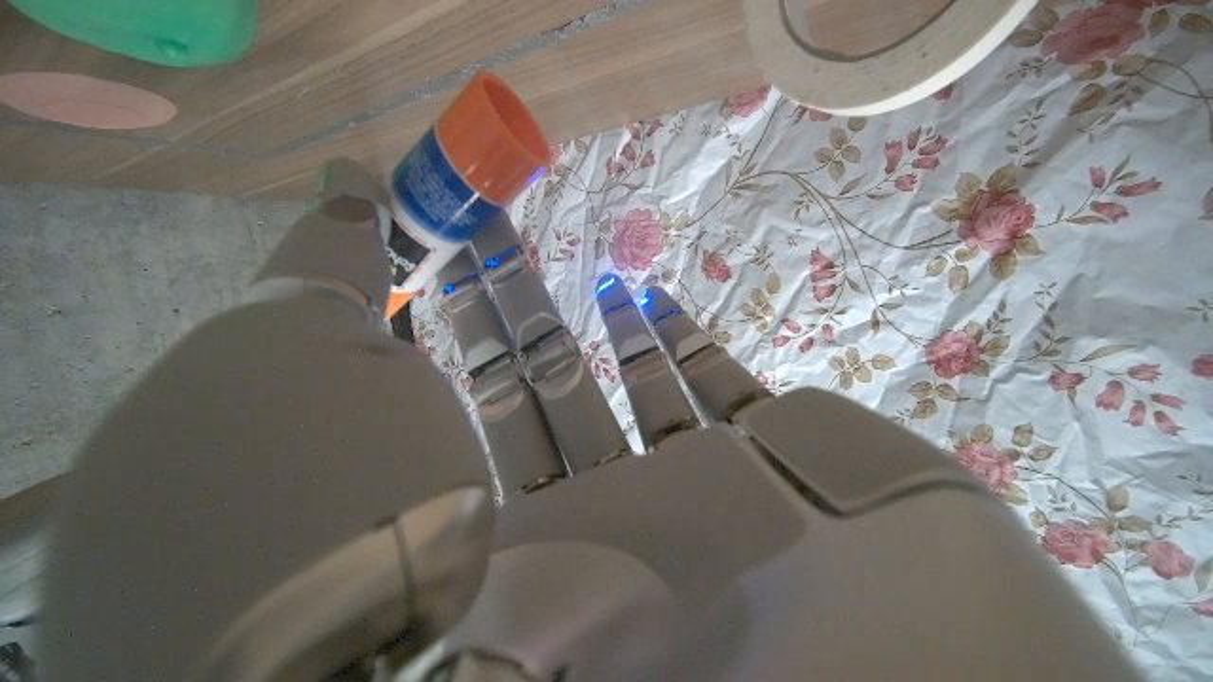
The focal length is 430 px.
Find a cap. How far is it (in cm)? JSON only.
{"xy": [489, 135], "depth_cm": 10.6}
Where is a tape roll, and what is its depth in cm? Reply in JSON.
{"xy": [853, 86], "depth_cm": 17.9}
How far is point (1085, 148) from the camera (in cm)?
37.8
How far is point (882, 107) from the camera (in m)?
0.18
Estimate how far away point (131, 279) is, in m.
0.56
